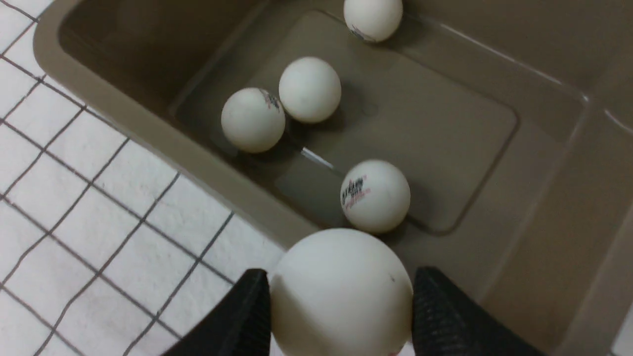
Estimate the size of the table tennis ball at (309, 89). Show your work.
Actual span ≈ 4.0 cm
Opposite edges: (295, 61), (325, 119)
Span in the image = √((325 − 295)² + (119 − 61)²) = 65 px
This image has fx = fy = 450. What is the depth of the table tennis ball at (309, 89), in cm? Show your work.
Distance = focal length × actual span ÷ span in the image = 450 × 4.0 ÷ 65 = 27.7 cm
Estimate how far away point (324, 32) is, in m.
0.339
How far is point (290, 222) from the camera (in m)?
0.187
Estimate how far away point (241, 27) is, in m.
0.344
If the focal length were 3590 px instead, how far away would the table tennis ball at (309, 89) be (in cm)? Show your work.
Distance = focal length × actual span ÷ span in the image = 3590 × 4.0 ÷ 65 = 220.9 cm
